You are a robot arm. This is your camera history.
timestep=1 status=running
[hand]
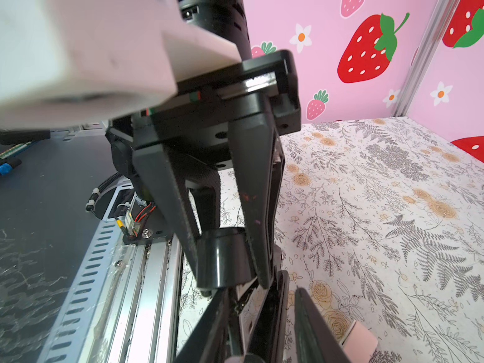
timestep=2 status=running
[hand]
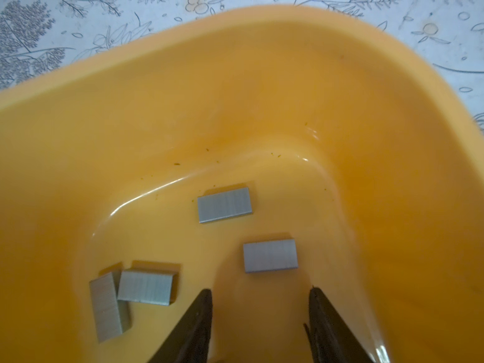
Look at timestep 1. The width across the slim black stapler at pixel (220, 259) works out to 26 millimetres.
